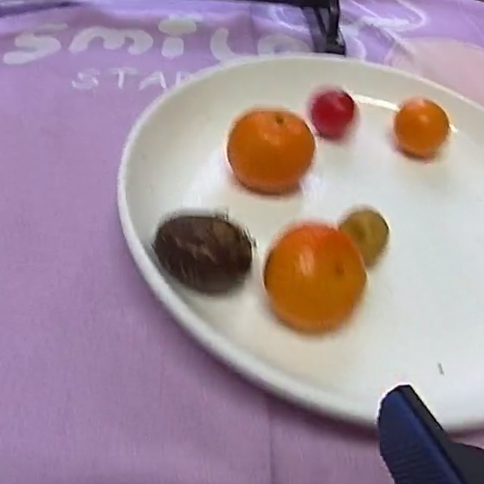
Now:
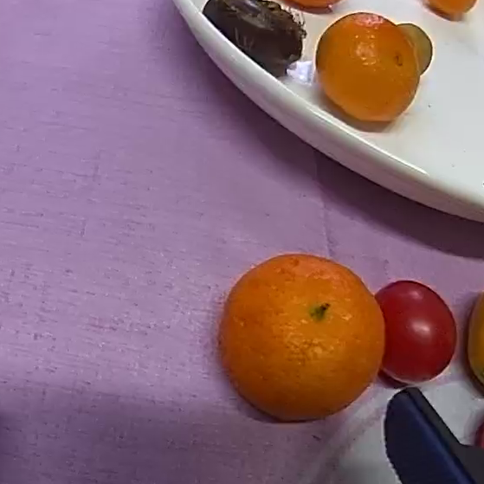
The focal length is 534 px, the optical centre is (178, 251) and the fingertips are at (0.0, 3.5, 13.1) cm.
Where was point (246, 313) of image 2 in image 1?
out of view
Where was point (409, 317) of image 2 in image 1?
out of view
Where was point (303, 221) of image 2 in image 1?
[250, 442]
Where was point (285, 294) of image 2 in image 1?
out of view
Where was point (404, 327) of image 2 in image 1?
out of view
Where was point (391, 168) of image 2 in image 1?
[324, 405]
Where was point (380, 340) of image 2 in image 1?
out of view
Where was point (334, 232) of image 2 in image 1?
[278, 448]
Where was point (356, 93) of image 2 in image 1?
[300, 309]
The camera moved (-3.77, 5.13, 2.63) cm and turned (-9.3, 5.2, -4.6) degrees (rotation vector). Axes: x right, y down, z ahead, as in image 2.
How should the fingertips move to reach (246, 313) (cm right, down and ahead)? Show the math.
In image 1: out of view, so can't triangulate
Estimated depth ≈ 12.9 cm
Right of the camera = (x - centre x) * depth / focal length = (246 - 178) * 12.9 / 534 = 1.6 cm
Down from the camera = (y - centre y) * depth / focal length = (313 - 251) * 12.9 / 534 = 1.5 cm
Offset = (right, down, depth) - fingertips = (1.6, 1.5, 12.9) - (0.0, 3.5, 13.1) = (1.6, -2.0, -0.2) cm
Between the fingers? no
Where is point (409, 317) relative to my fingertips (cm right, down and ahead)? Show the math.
In image 1: out of view, so can't triangulate
Estimated depth ≈ 14.0 cm
Right of the camera ≈ 6.5 cm
Down from the camera ≈ 1.9 cm
Offset = (right, down, depth) - fingertips = (6.5, 1.9, 14.0) - (0.0, 3.5, 13.1) = (6.5, -1.6, 0.9) cm
Between the fingers? no
